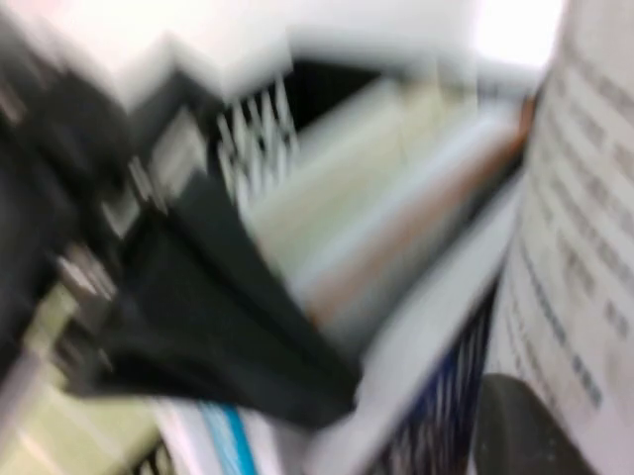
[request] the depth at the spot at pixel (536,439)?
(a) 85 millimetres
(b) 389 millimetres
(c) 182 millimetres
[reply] (a) 85 millimetres
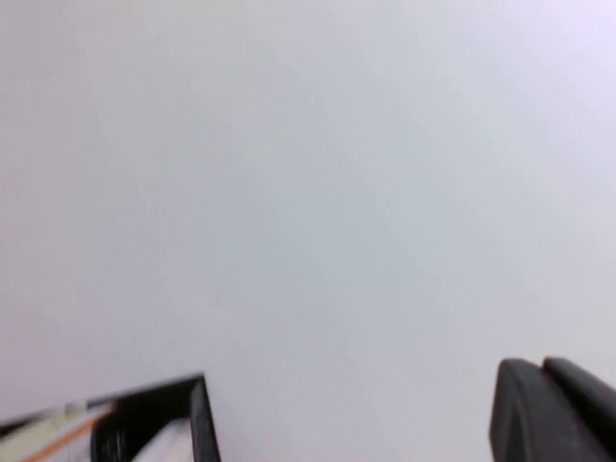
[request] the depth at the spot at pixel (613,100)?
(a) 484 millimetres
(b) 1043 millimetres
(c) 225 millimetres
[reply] (a) 484 millimetres
